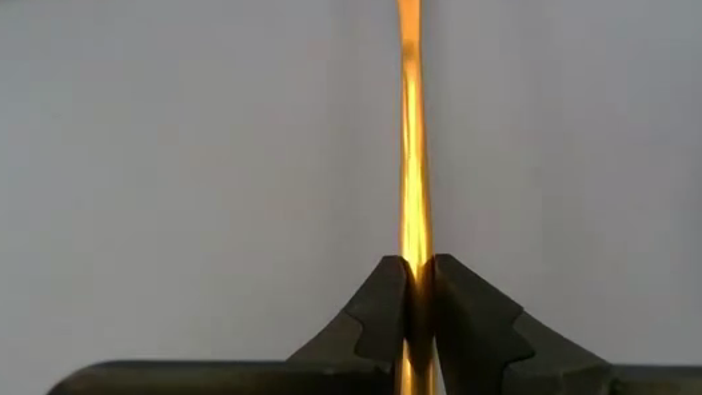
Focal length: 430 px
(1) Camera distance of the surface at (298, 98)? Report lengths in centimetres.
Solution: About 14.9 cm from the camera.
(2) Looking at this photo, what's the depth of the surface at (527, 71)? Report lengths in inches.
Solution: Depth: 5.6 in.
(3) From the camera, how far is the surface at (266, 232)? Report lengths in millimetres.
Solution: It's 139 mm away.
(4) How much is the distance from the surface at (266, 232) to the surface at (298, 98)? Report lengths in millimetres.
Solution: They're about 47 mm apart.
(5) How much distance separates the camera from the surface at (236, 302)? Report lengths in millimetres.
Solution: About 134 mm.
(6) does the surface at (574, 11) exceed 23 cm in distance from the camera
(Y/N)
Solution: N.
